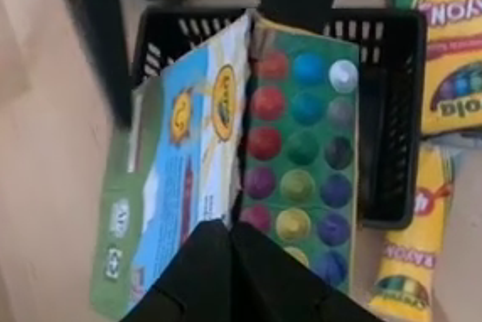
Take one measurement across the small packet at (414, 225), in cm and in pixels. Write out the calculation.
Real size ≈ 9.2 cm
Endpoints: (399, 317), (428, 144)
Apparent size = √((428 − 399)² + (317 − 144)²) = 175 px
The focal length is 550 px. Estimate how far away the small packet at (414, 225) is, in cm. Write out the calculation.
Depth = focal length × real size ÷ apparent size = 550 × 9.2 ÷ 175 = 28.9 cm
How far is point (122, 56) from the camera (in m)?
0.149
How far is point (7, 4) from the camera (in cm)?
42.3
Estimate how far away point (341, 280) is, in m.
0.113
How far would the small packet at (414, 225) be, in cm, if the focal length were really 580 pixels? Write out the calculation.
Depth = focal length × real size ÷ apparent size = 580 × 9.2 ÷ 175 = 30.5 cm
